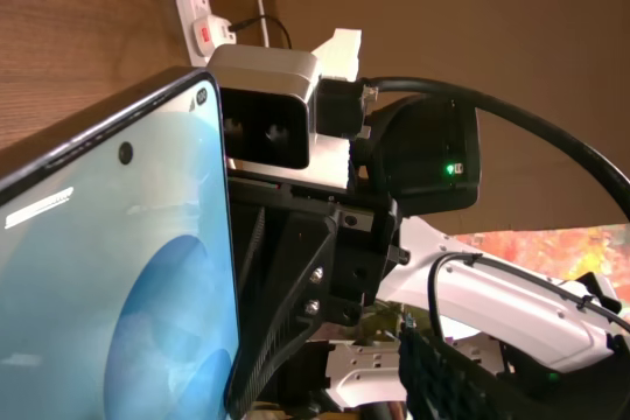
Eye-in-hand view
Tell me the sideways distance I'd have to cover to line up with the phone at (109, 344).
2.6 cm left
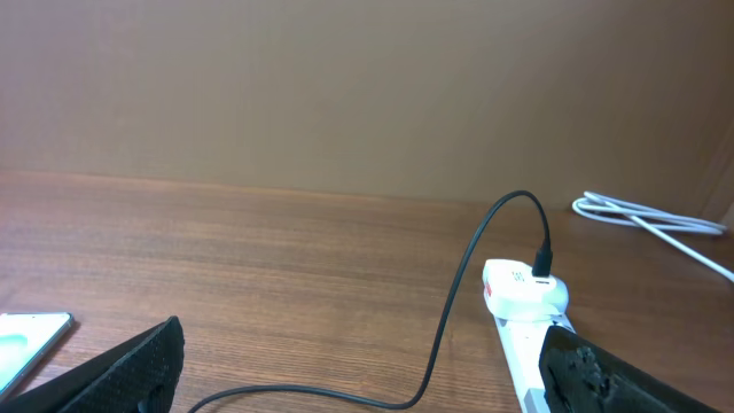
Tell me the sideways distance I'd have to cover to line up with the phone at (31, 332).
29.0 cm left
